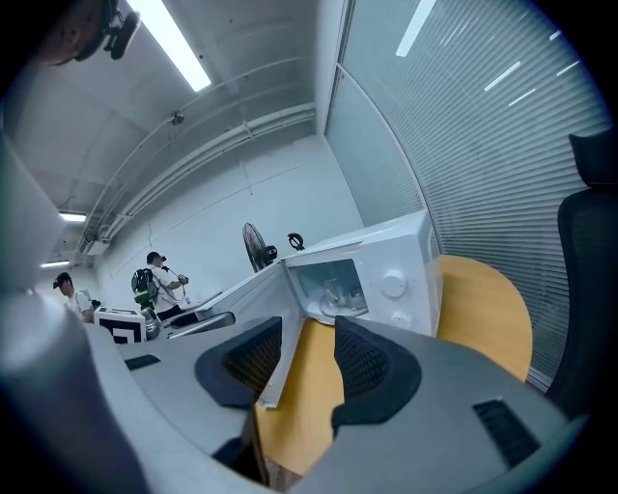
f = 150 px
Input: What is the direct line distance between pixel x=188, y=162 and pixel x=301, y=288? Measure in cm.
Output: 251
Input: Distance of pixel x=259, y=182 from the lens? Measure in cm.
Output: 215
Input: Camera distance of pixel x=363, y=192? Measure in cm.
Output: 155
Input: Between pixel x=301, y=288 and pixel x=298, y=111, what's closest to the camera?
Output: pixel x=301, y=288
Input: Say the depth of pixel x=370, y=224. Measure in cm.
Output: 167
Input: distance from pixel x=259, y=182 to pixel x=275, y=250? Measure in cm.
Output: 124
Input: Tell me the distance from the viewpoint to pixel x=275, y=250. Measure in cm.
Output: 158
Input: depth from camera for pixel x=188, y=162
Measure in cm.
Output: 169
